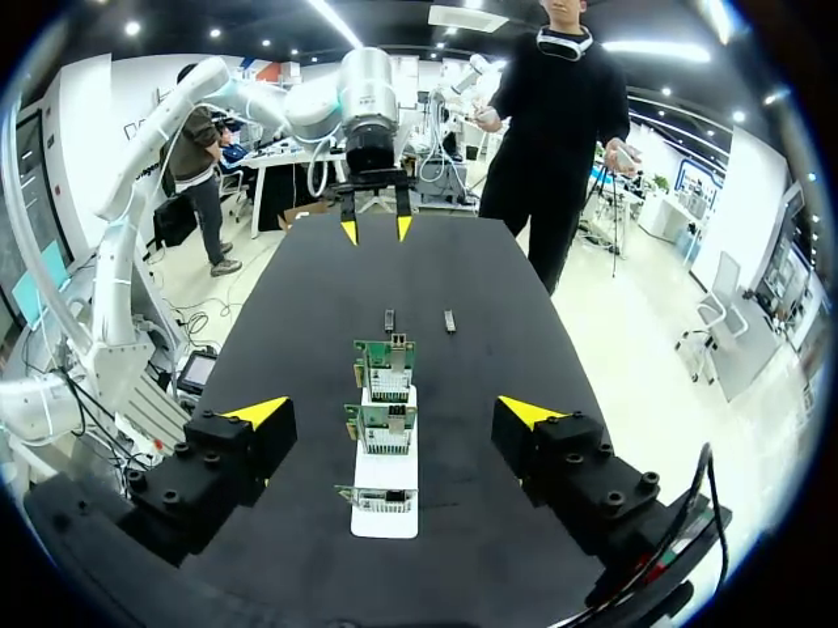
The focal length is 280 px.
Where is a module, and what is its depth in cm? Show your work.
Location: (385, 365)
Opposite edges: (354, 368), (413, 368)
Size in pixels = 413 - 354 = 59 px
Real size ≈ 6.8 cm
Distance from the camera = focal length × real size / size in pixels = 280 × 6.8 / 59 = 32.3 cm
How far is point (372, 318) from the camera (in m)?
0.51
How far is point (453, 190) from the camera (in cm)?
248.4
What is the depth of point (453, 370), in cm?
42.7
